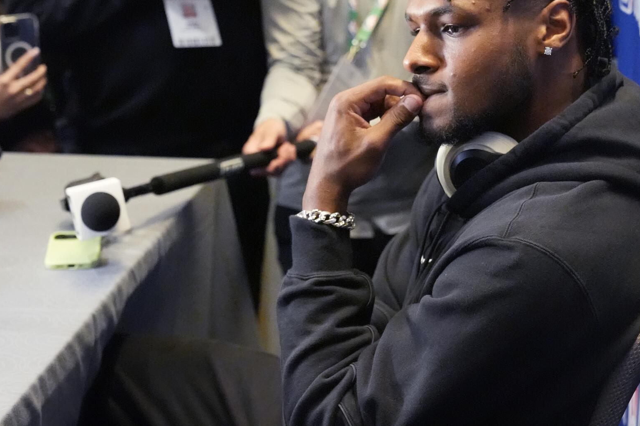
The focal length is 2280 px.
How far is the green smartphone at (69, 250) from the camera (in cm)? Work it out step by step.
Opposite edges: (46, 250), (100, 249)
Actual size across the line of sight ≈ 7.8 cm
Size in the image = √((100 − 46)² + (250 − 249)²) = 54 px
Depth = focal length × actual size / size in the image = 2280 × 7.8 / 54 = 329.3 cm
